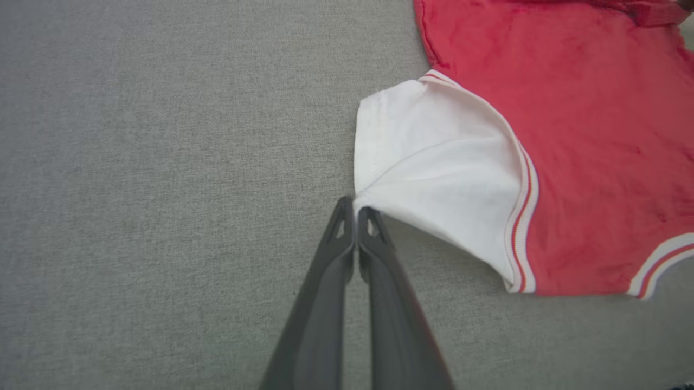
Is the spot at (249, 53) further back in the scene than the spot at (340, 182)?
Yep.
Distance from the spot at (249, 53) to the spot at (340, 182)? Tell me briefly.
About 11.7 cm, straight-line.
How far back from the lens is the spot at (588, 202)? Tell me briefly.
Maybe 16.2 cm.
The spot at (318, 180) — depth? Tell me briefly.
Estimated at 15.5 cm.
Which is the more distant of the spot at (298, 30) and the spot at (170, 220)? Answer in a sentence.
The farther one is the spot at (298, 30).
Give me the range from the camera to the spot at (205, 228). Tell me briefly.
Roughly 13.8 cm from the viewpoint.
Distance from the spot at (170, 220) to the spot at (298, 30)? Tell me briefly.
~16.4 cm
